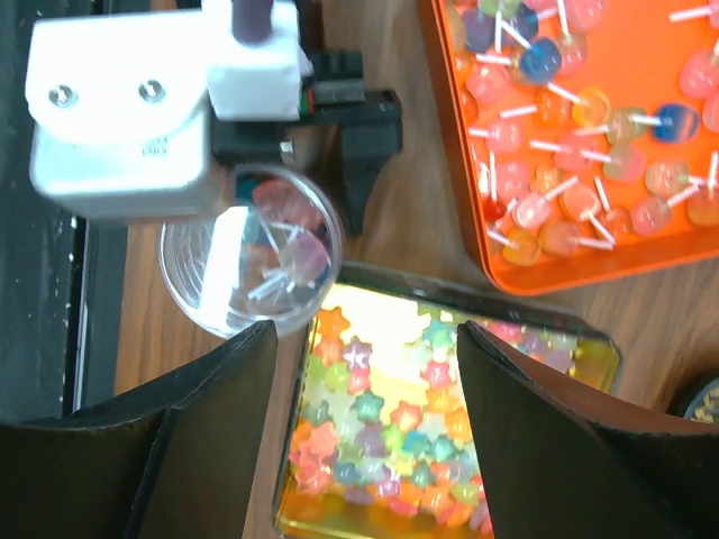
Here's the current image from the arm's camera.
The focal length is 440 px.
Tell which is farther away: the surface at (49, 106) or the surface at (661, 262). The surface at (661, 262)
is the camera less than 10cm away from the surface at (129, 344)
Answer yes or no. No
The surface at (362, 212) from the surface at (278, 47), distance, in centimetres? 15.6cm
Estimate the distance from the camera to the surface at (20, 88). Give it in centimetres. 26.4cm
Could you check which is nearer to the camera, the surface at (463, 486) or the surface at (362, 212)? The surface at (362, 212)
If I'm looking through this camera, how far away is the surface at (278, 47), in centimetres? 8.1cm
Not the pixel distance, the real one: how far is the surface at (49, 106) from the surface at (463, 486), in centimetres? 31.2cm
